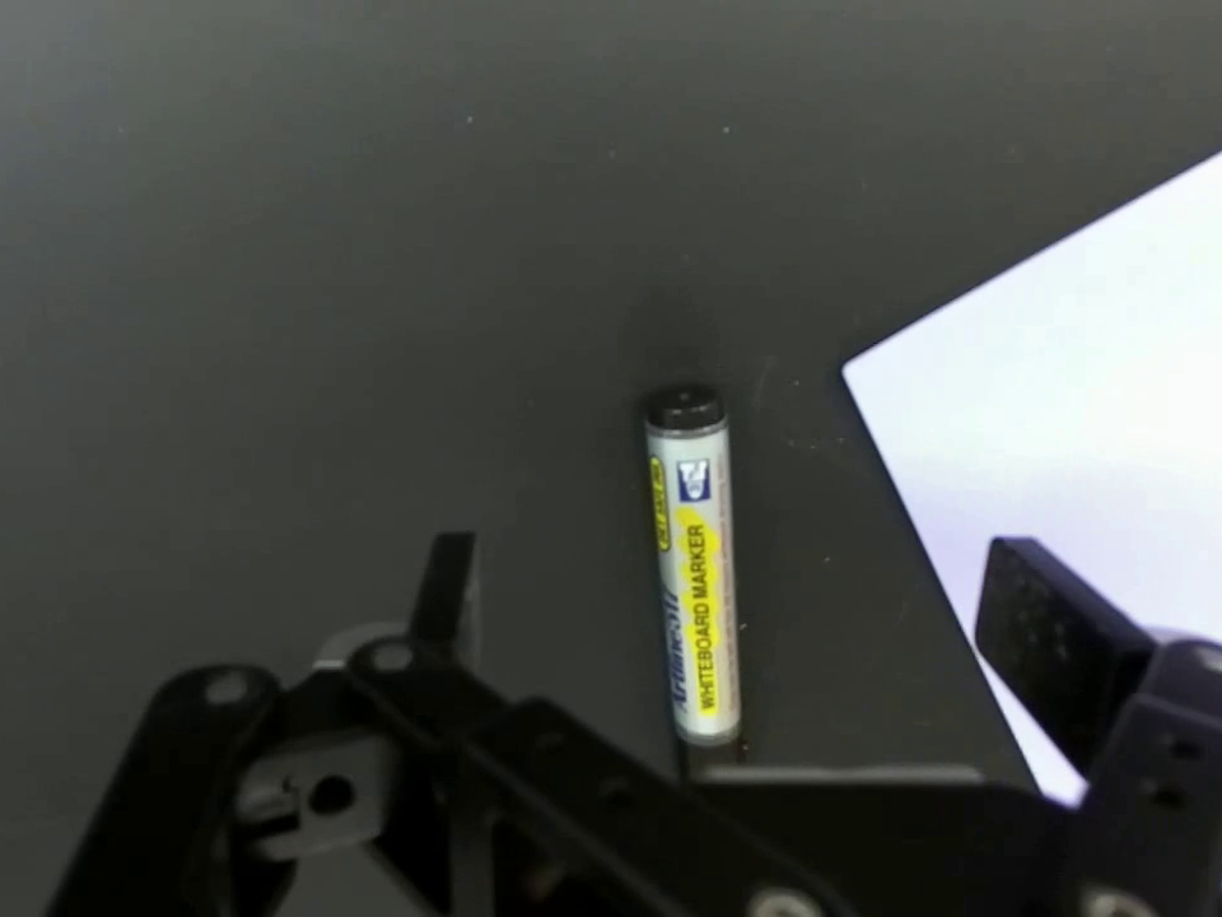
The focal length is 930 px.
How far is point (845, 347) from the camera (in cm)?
22.3
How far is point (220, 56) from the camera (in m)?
0.19
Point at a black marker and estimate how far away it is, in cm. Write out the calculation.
Position in the image: (695, 573)
Edge pixels: (660, 572), (733, 564)
Size in the image = √((733 - 660)² + (572 - 564)²) = 73 px
Real size ≈ 1.8 cm
Distance = focal length · real size / size in the image = 930 · 1.8 / 73 = 22.9 cm
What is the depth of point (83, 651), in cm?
24.4
